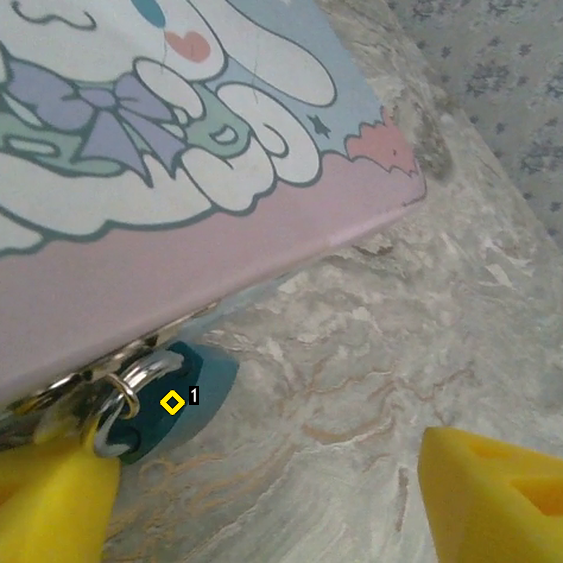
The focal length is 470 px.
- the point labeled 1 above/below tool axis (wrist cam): 1.1cm up
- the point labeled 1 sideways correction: 1.7cm left
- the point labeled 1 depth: 9.0cm
